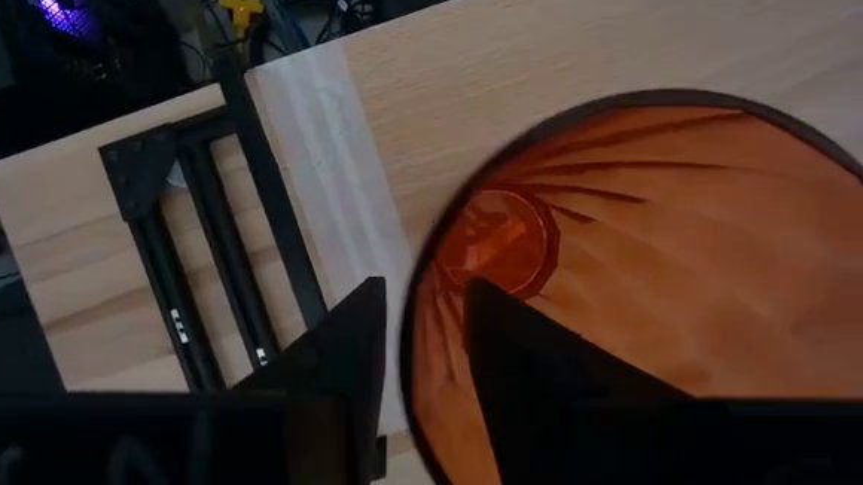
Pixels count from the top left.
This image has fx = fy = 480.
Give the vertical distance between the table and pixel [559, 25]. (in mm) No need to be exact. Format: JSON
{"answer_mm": 0}
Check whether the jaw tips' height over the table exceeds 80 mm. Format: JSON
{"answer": true}
